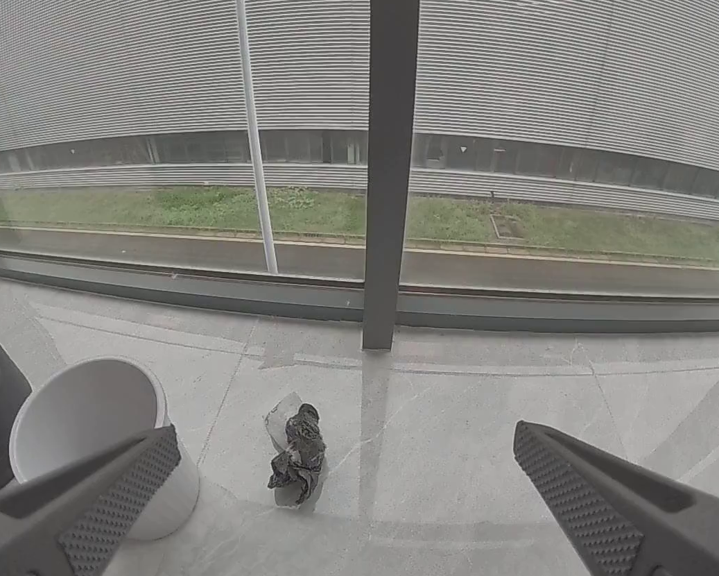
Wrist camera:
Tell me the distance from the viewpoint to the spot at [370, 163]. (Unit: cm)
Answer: Its depth is about 52.3 cm.
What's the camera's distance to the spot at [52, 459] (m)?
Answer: That's 0.396 m.
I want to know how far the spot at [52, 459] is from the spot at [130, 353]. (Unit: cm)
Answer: The distance is about 39.1 cm.
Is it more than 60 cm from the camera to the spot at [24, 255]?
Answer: yes
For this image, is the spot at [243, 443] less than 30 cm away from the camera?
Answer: no
